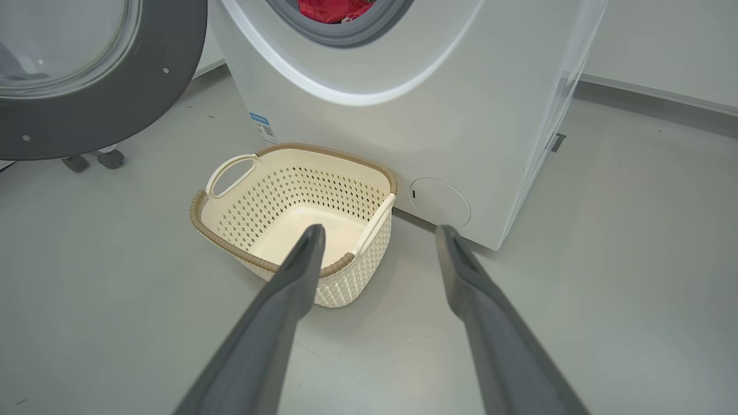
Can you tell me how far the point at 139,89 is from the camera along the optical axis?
0.404 metres

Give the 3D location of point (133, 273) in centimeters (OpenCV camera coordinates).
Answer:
(-45.4, 8.9, 54.1)

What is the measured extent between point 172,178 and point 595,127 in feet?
3.589

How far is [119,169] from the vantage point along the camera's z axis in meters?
0.792

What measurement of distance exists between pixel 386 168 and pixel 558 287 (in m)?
0.331

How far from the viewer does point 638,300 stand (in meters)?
0.418

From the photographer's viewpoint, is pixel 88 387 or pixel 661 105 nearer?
pixel 88 387

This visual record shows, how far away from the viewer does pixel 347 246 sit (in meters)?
0.537

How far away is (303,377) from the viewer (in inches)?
15.42

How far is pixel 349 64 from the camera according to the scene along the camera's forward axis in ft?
1.338

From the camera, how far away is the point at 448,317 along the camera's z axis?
1.411 ft

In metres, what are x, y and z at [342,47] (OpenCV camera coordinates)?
(-0.036, -0.251, 0.397)

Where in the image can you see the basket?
[230, 245]

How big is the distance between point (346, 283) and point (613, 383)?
0.369 meters

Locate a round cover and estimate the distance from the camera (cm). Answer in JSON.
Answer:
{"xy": [439, 202], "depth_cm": 47.1}

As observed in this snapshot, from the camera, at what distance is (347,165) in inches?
19.53

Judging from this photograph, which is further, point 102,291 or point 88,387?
point 102,291

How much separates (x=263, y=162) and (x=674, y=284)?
707 mm

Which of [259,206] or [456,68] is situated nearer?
[456,68]
